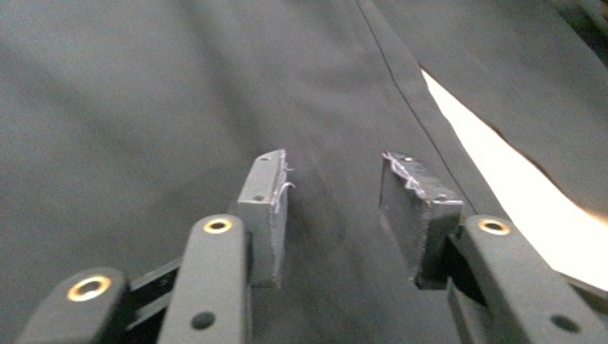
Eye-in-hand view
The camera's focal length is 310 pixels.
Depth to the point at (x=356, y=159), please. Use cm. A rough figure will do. 19 cm
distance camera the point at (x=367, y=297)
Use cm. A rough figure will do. 16 cm
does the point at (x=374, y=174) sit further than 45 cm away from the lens no
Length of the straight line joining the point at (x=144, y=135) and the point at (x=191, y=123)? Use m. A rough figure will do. 0.03 m
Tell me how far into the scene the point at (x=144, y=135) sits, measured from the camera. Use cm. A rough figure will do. 17 cm
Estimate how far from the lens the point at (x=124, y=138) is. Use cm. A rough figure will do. 17 cm
